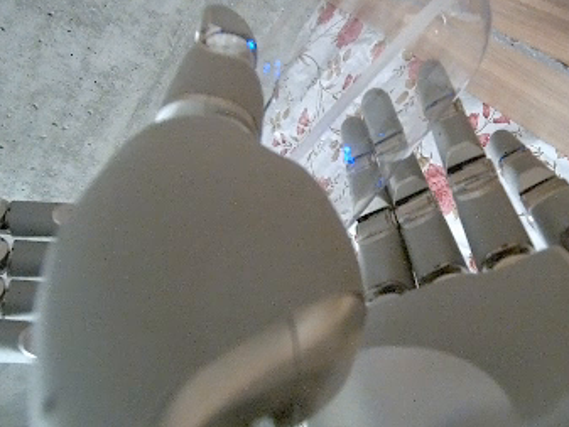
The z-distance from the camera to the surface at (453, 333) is 5.8 cm.
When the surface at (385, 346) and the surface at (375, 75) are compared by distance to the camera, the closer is the surface at (385, 346).
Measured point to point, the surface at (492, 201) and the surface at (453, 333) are 6.1 cm apart.
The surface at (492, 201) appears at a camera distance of 10.3 cm.
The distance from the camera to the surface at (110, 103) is 84.6 cm.
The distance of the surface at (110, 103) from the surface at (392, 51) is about 83.8 cm.
